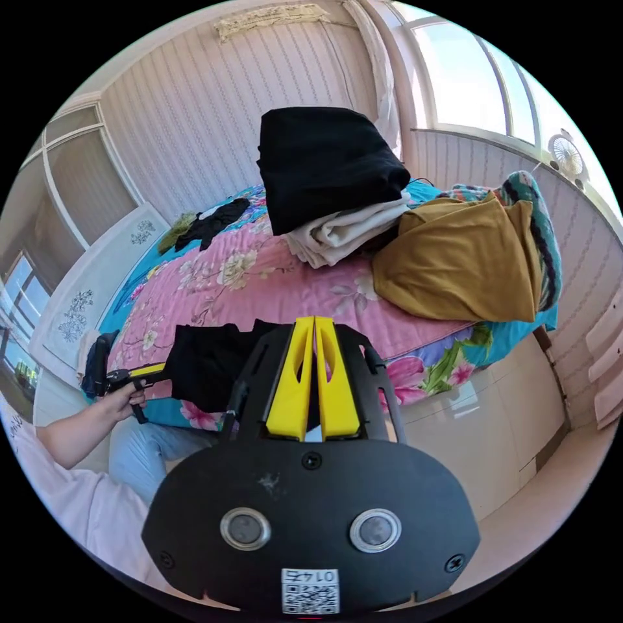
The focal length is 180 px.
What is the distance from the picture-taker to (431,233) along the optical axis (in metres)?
0.294

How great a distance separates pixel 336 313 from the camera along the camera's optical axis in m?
0.393

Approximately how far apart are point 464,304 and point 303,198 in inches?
14.19

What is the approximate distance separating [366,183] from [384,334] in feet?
0.902

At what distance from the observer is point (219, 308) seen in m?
0.509

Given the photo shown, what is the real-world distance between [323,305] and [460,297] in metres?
0.289

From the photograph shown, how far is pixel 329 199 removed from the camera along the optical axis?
10.87 inches

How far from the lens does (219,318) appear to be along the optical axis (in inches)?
19.12

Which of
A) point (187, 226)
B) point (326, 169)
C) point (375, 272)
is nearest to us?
point (326, 169)

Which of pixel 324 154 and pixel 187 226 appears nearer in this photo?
pixel 324 154

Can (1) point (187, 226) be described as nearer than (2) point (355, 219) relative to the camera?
No

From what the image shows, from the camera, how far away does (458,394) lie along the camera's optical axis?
694 mm

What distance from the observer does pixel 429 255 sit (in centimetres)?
30.7

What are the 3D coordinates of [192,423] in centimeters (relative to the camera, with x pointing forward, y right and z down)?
(39.4, -33.4, 29.1)

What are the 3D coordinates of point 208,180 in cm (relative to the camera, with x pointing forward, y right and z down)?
(141.9, -110.5, -146.8)

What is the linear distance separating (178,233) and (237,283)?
4.017ft

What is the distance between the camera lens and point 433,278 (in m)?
0.307

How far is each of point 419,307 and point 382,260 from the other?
152mm

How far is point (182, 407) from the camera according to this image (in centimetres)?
38.9

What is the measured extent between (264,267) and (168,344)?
411 mm

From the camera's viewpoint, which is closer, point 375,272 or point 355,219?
point 355,219

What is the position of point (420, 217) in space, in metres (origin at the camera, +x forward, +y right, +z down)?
(0.301, 0.220, -0.207)

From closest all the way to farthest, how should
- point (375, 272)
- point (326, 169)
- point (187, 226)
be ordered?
point (326, 169) < point (375, 272) < point (187, 226)
